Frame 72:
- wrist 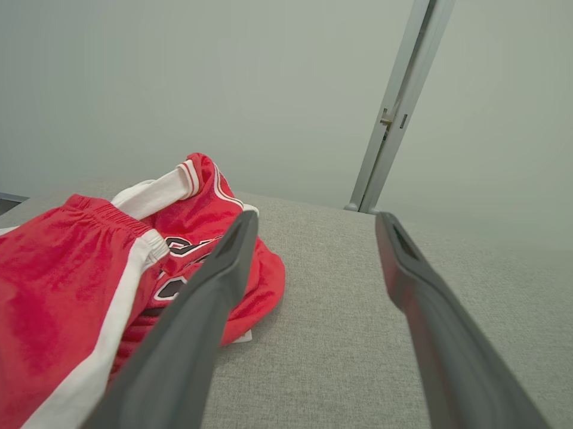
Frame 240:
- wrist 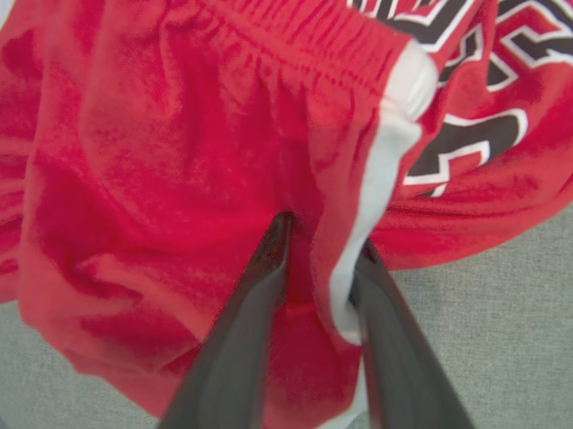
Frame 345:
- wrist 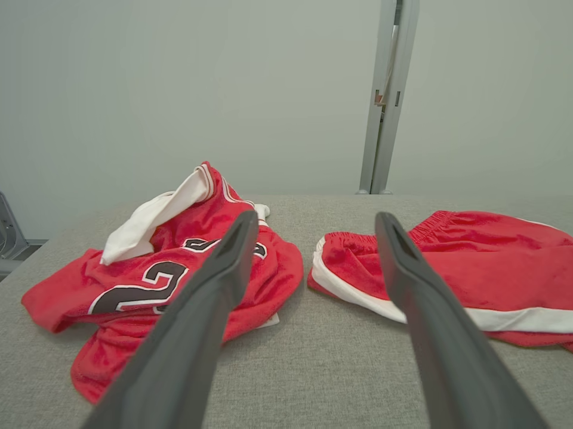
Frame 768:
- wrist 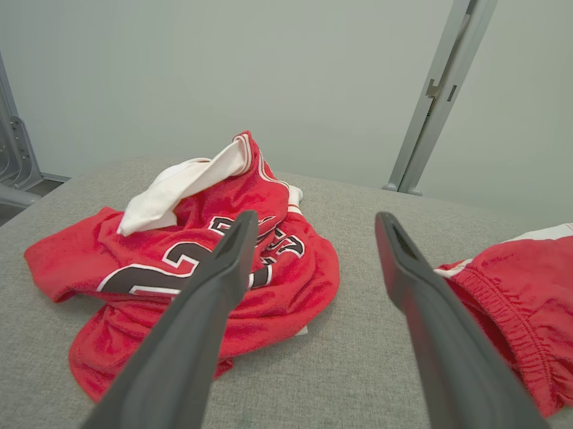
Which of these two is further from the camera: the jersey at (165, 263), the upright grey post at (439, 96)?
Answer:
the upright grey post
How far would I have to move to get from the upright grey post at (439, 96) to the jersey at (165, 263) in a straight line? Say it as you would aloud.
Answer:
six hundred sixty millimetres
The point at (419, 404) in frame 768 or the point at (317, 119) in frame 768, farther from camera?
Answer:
the point at (317, 119) in frame 768
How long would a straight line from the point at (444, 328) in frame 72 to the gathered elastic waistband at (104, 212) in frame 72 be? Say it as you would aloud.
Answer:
two hundred thirty-five millimetres
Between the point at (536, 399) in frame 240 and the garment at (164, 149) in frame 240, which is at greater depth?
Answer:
the point at (536, 399) in frame 240
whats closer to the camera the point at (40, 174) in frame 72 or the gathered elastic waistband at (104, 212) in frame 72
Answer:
the gathered elastic waistband at (104, 212) in frame 72
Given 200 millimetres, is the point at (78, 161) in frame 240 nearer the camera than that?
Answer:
yes
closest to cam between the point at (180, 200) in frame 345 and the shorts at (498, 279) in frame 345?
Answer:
the shorts at (498, 279) in frame 345
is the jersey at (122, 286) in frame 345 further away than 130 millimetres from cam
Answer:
yes
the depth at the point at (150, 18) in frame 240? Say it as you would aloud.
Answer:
ninety-three millimetres
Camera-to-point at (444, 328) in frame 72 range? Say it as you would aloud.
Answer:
sixty-four millimetres
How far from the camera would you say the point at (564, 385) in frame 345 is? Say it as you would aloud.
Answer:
one hundred ninety-nine millimetres
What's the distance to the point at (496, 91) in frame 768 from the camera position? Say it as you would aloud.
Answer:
five hundred eighty-nine millimetres
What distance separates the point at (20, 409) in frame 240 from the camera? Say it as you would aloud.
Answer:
one hundred ninety-one millimetres
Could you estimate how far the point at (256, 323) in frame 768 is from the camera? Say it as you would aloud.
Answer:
one hundred eighty-six millimetres
